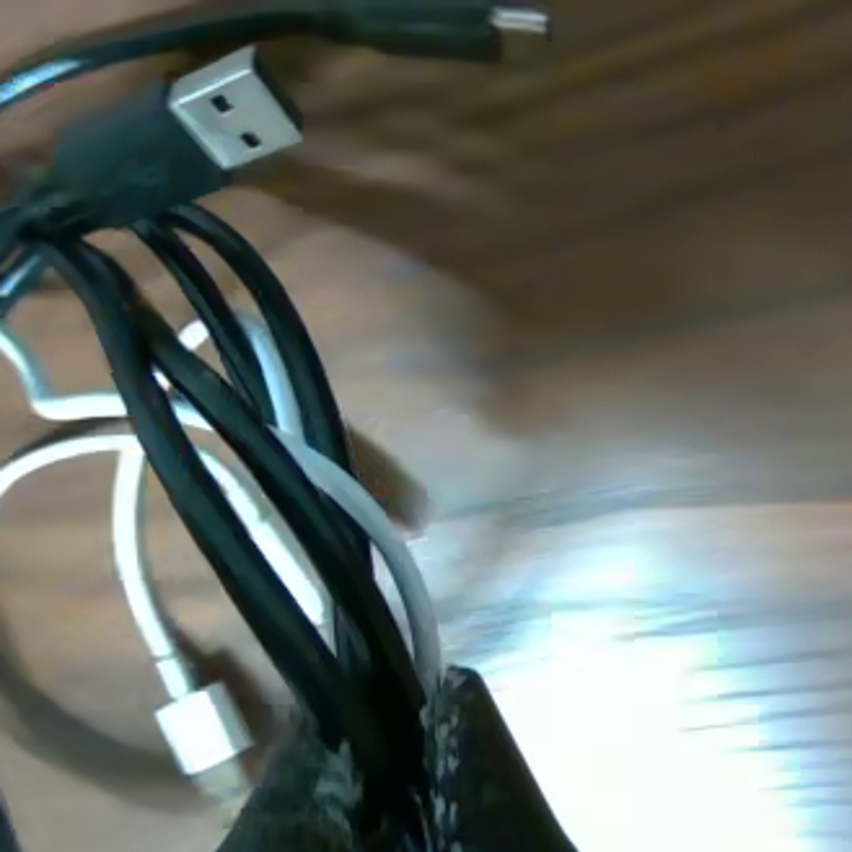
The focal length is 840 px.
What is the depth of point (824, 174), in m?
0.111
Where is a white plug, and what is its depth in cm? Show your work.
Location: (198, 734)
Opposite edges: (180, 766), (247, 732)
Apparent span = √((247 − 180)² + (766 − 732)²) = 75 px
Real span ≈ 1.5 cm
Depth = focal length × real span / apparent span = 840 × 1.5 / 75 = 16.8 cm
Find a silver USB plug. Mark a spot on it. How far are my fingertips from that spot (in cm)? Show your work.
Where the fingertips would meet: pixel (376, 771), depth ≈ 9.5 cm
Silver USB plug: pixel (236, 117), depth ≈ 11.9 cm
Ahead = object depth − fingertip depth = 11.9 − 9.5 = 2.4 cm
Right of the fingertips ≈ -2.0 cm
Down from the fingertips ≈ -8.4 cm
Total distance = √(ahead² + right² + down²) = √(2.4² + (-2.0)² + (-8.4)²) = 9.0 cm
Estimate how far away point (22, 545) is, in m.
0.168
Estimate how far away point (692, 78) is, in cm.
11.3
